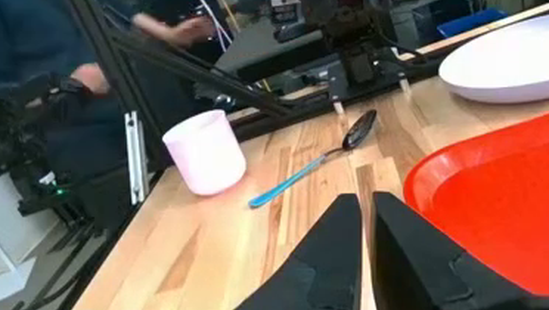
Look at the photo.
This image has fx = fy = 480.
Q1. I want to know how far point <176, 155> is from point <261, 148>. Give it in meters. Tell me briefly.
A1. The distance from point <176, 155> to point <261, 148> is 0.162 meters.

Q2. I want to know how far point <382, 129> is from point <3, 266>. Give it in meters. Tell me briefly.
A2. The distance from point <382, 129> to point <3, 266> is 3.691 meters.

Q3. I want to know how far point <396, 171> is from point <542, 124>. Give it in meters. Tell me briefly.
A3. The distance from point <396, 171> to point <542, 124> is 0.153 meters.

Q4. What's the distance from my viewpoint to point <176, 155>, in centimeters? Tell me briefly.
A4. Point <176, 155> sits 63.1 centimeters from the camera.

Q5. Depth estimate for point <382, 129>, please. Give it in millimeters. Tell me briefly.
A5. The distance from the camera to point <382, 129> is 632 millimeters.

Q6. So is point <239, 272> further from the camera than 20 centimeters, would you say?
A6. Yes

